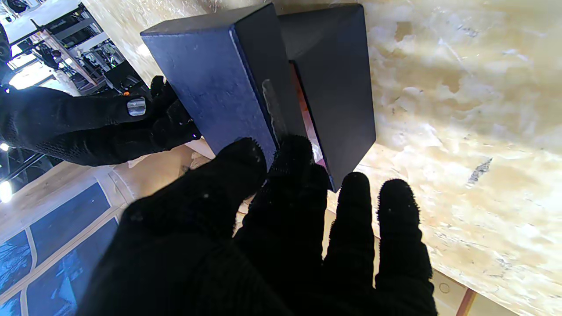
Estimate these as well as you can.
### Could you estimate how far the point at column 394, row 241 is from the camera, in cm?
12.1 cm

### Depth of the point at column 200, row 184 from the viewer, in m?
0.072 m

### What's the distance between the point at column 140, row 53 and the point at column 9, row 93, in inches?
17.7 in

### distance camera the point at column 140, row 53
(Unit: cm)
57.9 cm

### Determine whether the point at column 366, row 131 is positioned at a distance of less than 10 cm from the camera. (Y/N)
N

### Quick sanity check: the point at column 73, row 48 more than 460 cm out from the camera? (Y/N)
N

